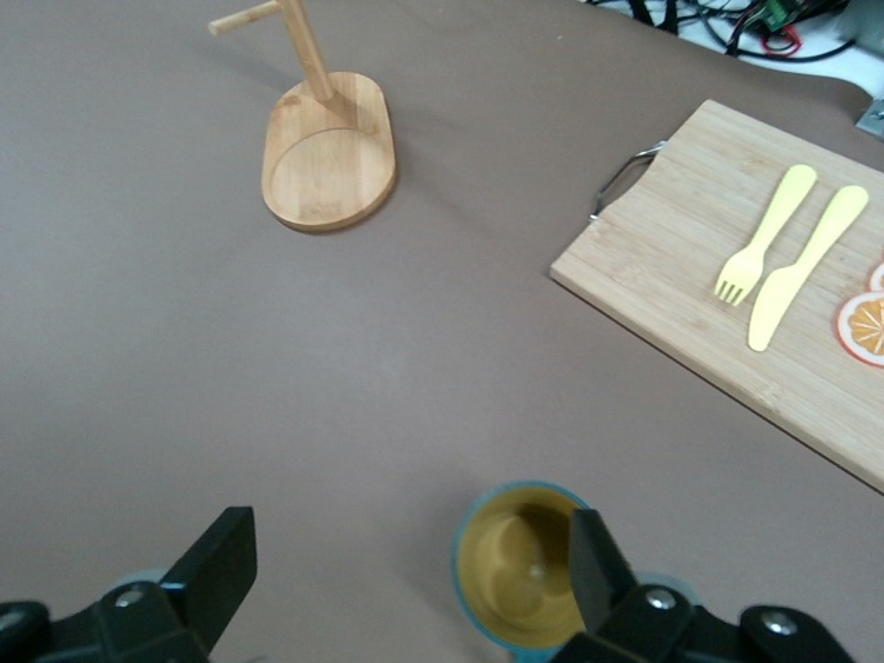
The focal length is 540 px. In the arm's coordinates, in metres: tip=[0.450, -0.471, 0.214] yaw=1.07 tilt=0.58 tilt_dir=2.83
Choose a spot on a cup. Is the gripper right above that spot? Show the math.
Cup: pixel (511, 539)
Where the gripper would land: (460, 571)
Error right in the image ~ 0.027 m
Error up in the image ~ 0.017 m
Image right, in the arm's axes = (cos(yaw), sin(yaw)) = (cos(1.07), sin(1.07)) = (0.480, 0.877)
Image up, in the arm's axes = (-sin(yaw), cos(yaw)) = (-0.877, 0.480)
Move = error right * image right + error up * image up = 0.027 * (0.480, 0.877) + 0.017 * (-0.877, 0.480) = (-0.002, 0.032) m
Target = tip + move = (0.450, -0.471) + (-0.002, 0.032) = (0.448, -0.439) m
Length of the move = sqrt((-0.002)**2 + 0.032**2) = 0.032 m
Lined up (within 0.02 m)? 0.032 >= 0.02, so no
